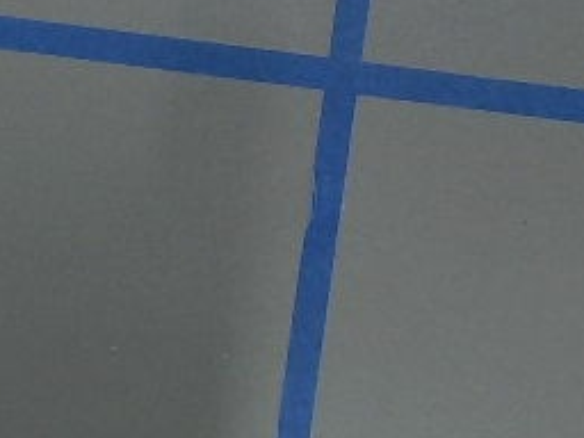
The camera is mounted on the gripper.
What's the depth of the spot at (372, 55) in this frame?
That's 31.6 centimetres.

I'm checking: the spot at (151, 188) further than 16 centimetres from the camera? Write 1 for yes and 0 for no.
1

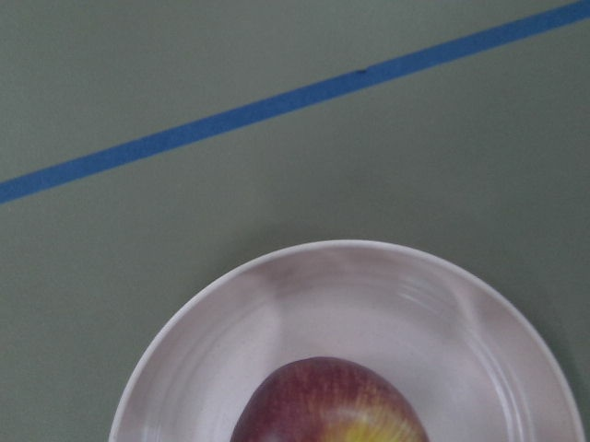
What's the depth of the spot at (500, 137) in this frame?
That's 21.1 centimetres.

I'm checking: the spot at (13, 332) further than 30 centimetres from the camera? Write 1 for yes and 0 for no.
0

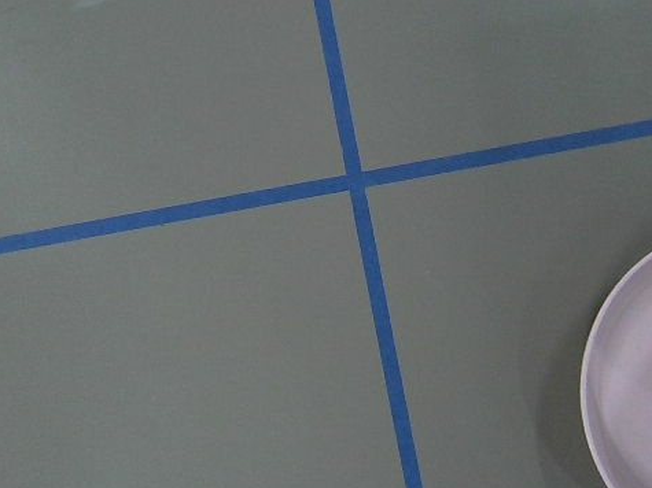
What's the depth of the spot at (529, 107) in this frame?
That's 40.6 centimetres.

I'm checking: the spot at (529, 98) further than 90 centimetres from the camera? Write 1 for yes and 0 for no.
0

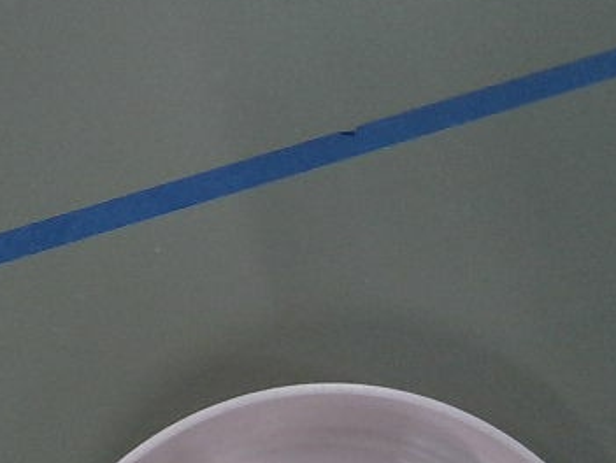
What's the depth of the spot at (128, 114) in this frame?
That's 27.4 centimetres.

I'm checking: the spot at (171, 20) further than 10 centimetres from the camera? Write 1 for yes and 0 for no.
1

